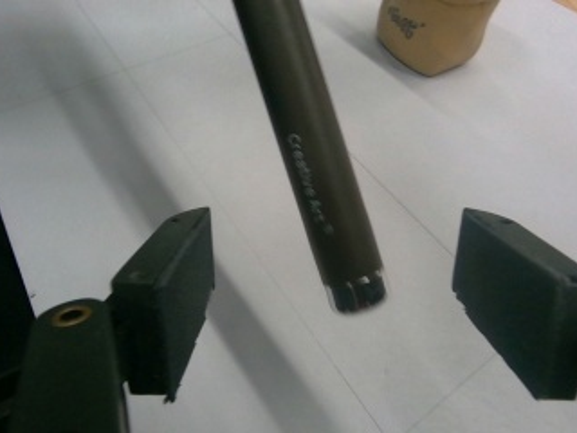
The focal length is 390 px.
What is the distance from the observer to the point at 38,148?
0.849 ft

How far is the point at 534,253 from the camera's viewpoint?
0.248 feet

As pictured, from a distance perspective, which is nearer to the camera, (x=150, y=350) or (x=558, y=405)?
(x=150, y=350)

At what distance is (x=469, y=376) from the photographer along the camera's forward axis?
0.604 feet

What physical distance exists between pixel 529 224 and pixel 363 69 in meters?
0.169

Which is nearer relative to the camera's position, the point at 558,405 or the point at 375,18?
the point at 558,405

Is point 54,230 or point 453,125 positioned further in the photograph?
point 453,125

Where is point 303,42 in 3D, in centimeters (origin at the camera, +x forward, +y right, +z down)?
(10.0, 0.4, -4.5)

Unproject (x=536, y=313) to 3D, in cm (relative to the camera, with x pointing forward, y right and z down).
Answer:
(7.2, 4.7, 1.8)

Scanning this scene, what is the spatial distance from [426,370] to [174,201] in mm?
167

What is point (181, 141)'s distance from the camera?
26.5cm

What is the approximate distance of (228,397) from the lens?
17.8 centimetres

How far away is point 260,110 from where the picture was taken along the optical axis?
283mm

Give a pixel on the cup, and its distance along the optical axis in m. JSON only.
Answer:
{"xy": [435, 31], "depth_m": 0.275}

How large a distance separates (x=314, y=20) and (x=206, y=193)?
0.206 metres

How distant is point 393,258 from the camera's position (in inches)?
8.59

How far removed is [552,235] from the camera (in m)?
0.228

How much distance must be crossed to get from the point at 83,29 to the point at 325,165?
32.6 cm
